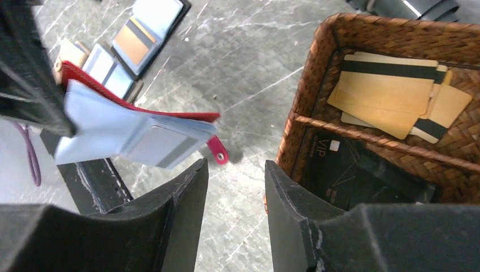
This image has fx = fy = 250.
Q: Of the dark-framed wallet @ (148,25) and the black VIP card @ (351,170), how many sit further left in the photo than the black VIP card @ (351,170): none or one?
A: one
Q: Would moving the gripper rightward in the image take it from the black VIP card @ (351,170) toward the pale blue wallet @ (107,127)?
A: no
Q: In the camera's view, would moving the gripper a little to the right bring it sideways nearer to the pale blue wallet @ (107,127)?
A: no
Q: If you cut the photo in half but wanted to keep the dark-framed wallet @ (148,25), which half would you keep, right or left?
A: left
